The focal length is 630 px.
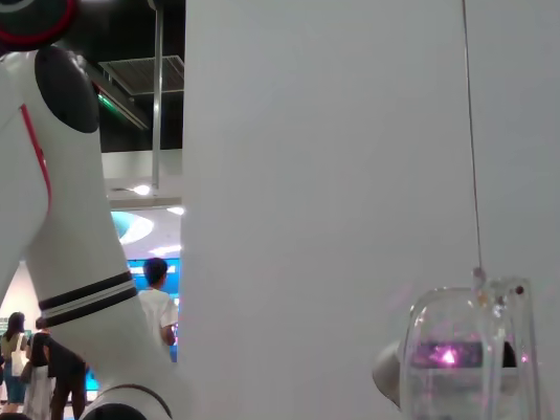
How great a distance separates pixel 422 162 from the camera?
72.2 cm

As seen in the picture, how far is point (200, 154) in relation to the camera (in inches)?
31.47

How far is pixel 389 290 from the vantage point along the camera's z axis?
718 millimetres

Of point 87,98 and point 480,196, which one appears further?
point 480,196

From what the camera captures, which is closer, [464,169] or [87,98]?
[87,98]

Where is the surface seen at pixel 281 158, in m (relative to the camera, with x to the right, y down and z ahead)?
(0.001, -0.063, 0.769)

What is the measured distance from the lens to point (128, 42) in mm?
3119

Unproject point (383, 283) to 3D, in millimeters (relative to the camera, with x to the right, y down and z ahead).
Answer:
(118, 83, 720)

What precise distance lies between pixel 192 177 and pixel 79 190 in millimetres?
370

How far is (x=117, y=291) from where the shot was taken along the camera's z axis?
1.476 ft

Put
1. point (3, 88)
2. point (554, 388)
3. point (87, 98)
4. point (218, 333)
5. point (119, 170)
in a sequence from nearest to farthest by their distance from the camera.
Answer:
point (3, 88) → point (87, 98) → point (554, 388) → point (218, 333) → point (119, 170)

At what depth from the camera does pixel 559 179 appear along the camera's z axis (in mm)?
682

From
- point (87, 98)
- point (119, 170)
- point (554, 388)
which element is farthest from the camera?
point (119, 170)

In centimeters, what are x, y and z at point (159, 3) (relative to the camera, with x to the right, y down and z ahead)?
(-55.4, -95.2, 293.4)

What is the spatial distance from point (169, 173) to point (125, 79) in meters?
0.549

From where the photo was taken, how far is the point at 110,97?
3347 mm

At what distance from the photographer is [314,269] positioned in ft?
2.440

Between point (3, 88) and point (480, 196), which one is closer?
point (3, 88)

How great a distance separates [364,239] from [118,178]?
2844 millimetres

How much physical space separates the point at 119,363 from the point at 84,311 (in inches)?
1.90

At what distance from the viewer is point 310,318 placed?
2.426ft

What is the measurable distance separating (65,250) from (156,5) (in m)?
2.693

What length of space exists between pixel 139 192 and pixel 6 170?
9.844 ft
